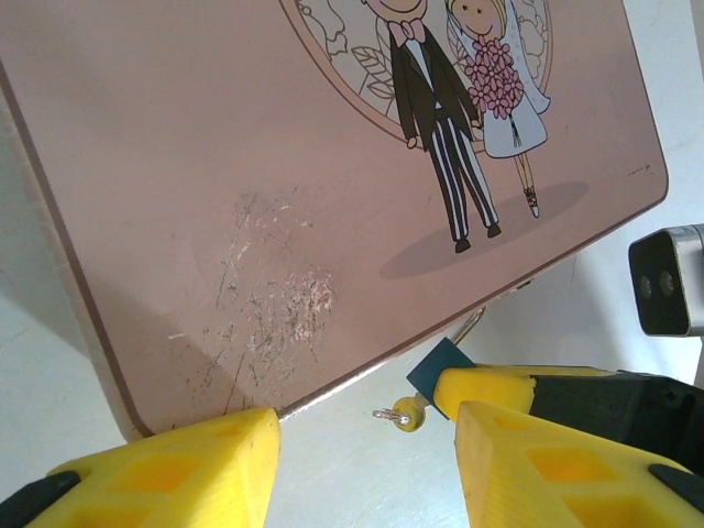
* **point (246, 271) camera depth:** 9.1 centimetres
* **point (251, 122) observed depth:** 9.5 centimetres
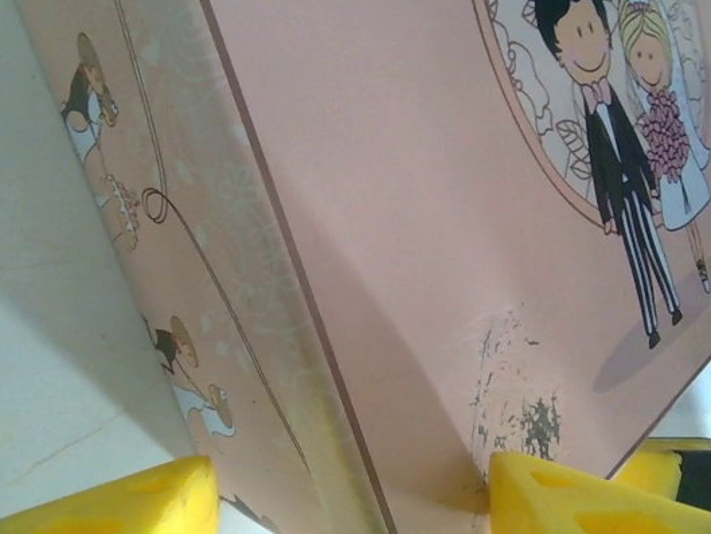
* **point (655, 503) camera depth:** 7.0 centimetres
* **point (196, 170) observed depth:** 8.4 centimetres
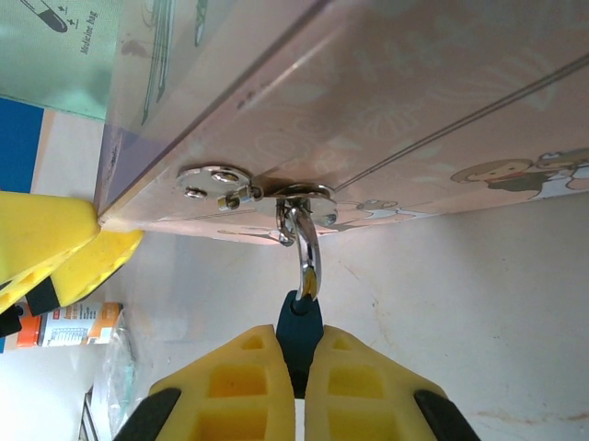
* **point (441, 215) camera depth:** 11.5 centimetres
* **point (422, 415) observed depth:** 6.0 centimetres
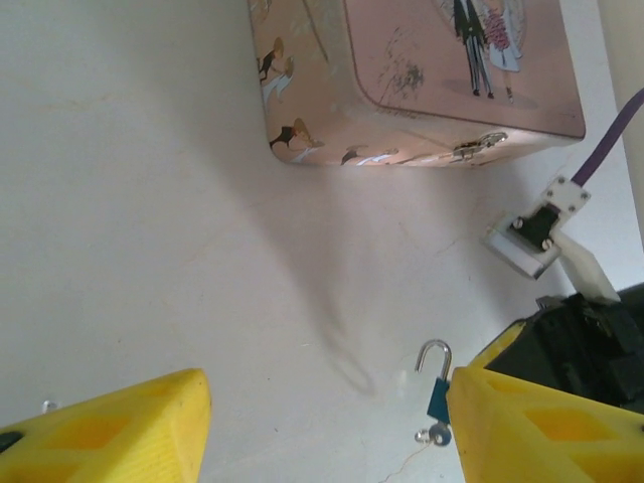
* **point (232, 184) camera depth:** 22.3 centimetres
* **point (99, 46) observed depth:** 19.2 centimetres
